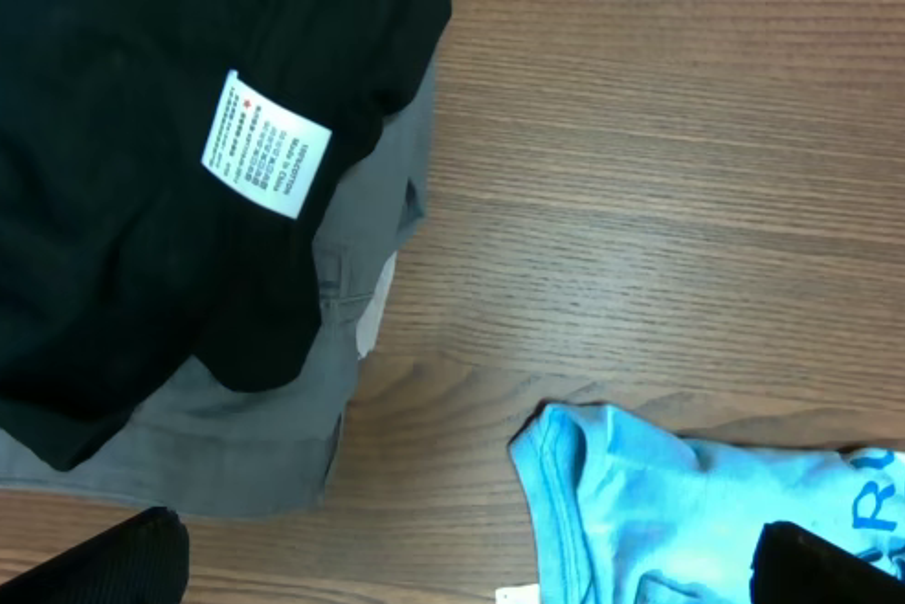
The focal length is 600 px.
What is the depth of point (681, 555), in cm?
31.4
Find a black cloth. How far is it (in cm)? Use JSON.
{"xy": [87, 267], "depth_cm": 17.0}
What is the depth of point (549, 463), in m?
0.32
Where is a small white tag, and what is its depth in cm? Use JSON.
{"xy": [265, 144], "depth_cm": 15.1}
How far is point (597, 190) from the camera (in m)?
0.32
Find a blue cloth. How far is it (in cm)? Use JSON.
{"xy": [652, 503], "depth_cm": 31.1}
